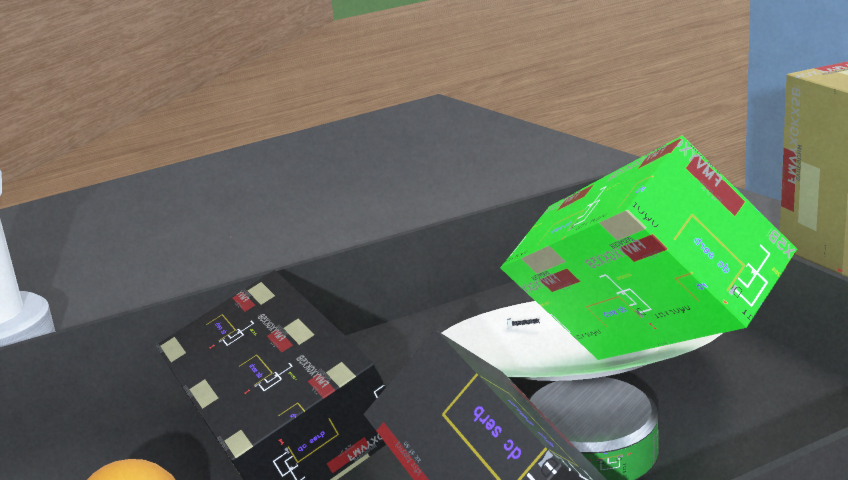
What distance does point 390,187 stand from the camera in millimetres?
1181

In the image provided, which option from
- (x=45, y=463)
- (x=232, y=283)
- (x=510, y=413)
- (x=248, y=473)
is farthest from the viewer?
(x=232, y=283)

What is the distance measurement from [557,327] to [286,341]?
225 mm

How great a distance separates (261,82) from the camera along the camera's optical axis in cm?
436.7

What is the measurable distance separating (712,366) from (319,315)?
0.939 ft

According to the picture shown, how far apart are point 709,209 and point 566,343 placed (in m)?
0.218

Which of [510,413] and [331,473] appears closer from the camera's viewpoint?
[510,413]

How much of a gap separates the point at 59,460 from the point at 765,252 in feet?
1.585

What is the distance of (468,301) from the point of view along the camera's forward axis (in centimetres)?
89.7

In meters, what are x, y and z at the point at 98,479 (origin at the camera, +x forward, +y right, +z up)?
(0.595, -0.182, -0.134)

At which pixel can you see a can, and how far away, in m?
(604, 423), 0.649 m

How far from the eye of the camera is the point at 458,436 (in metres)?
0.559

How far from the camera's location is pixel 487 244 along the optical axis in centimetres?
89.9

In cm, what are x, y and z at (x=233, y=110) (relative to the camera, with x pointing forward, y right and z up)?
(400.3, -71.7, 48.8)

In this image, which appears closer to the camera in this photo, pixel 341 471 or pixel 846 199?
pixel 341 471

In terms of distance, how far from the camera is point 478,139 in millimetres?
1312

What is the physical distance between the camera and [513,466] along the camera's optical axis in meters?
0.531

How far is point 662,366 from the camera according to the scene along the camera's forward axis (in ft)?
2.531
